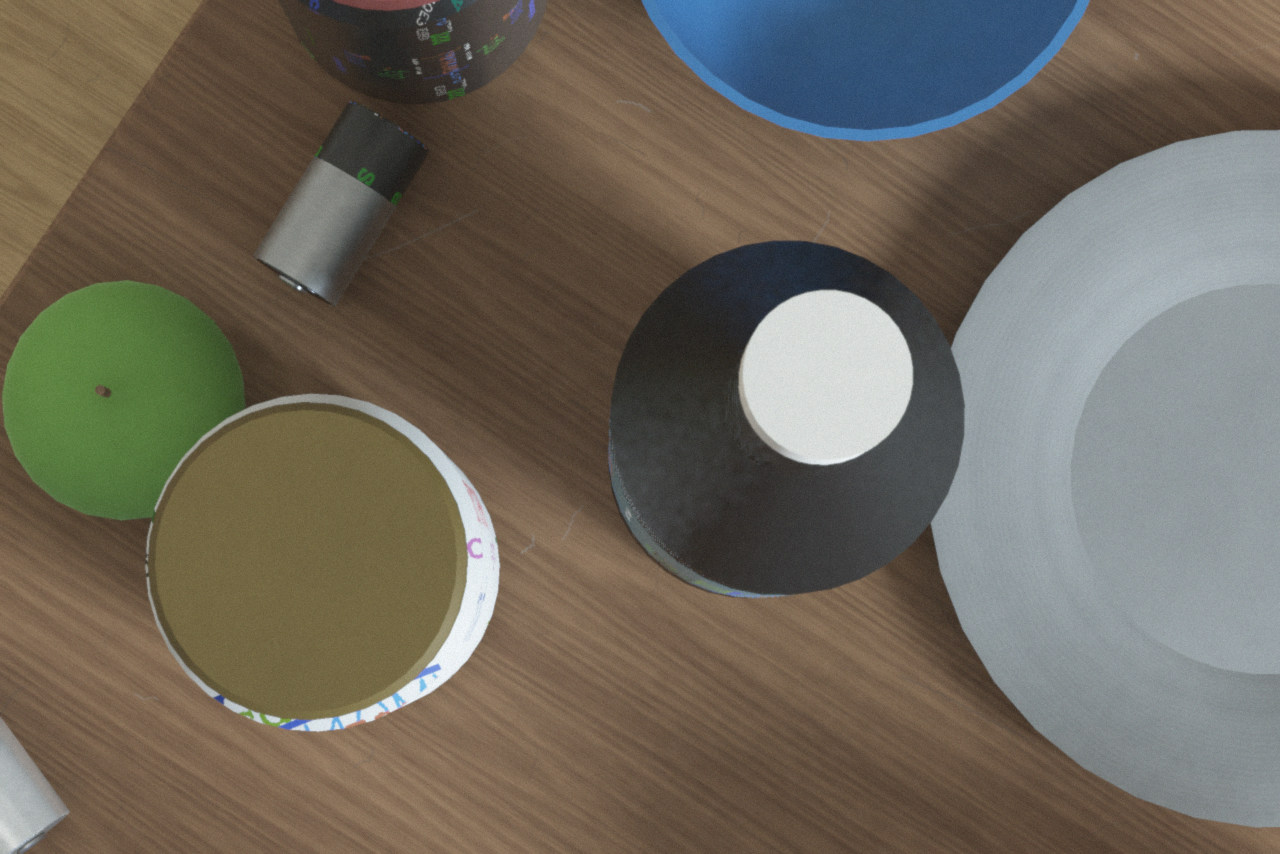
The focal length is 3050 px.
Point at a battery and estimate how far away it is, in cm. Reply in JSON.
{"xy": [341, 203], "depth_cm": 81.4}
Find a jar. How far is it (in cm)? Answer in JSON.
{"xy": [320, 563], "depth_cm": 69.3}
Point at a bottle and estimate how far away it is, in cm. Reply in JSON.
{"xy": [783, 421], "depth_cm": 53.6}
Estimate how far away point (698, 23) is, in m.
0.825
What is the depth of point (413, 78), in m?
0.796
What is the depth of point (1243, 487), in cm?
83.5
